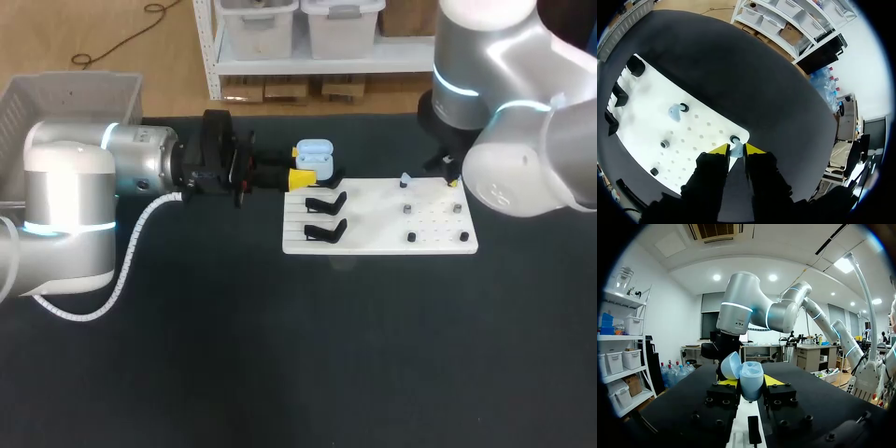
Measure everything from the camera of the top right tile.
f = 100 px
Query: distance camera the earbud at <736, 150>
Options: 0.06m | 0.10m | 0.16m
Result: 0.10m
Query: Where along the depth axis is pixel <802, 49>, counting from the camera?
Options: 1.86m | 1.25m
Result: 1.25m
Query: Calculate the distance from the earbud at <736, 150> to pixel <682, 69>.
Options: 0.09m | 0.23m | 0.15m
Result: 0.15m
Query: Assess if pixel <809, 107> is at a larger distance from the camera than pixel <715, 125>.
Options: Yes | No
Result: Yes
